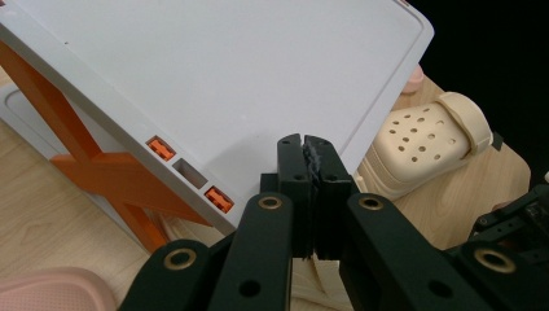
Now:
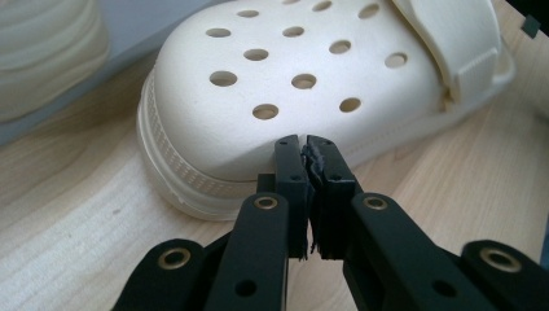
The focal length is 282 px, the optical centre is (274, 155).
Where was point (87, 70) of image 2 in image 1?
hidden
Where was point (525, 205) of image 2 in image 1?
hidden
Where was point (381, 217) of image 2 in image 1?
on the gripper
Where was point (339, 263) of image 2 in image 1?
out of view
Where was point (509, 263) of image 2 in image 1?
on the gripper
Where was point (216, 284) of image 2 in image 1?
on the gripper
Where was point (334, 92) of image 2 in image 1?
hidden
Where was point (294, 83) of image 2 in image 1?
hidden
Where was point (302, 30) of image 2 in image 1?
hidden
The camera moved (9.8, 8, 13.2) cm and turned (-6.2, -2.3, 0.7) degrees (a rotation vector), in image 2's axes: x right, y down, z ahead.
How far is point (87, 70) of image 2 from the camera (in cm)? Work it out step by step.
Same point in image 1: hidden, so can't triangulate
Estimated depth ≈ 12.5 cm
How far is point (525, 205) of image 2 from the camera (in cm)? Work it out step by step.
Same point in image 1: hidden, so can't triangulate
Estimated depth ≈ 22.1 cm
